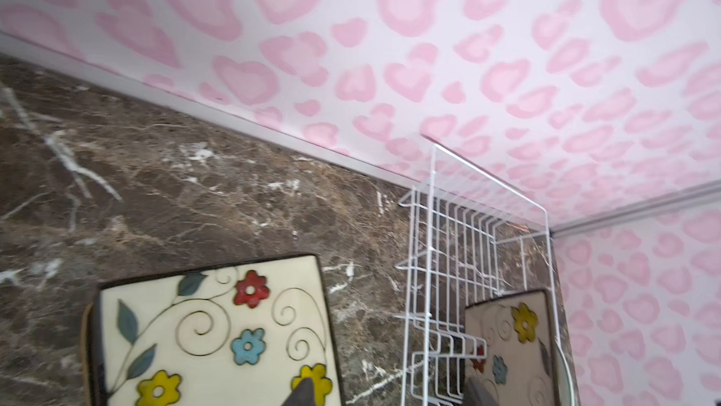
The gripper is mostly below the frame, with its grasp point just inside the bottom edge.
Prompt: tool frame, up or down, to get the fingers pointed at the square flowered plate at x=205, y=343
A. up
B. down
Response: B

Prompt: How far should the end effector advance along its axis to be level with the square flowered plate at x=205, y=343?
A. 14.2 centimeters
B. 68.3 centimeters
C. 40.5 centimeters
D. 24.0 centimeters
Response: A

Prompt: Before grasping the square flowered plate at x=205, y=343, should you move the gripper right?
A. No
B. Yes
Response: A

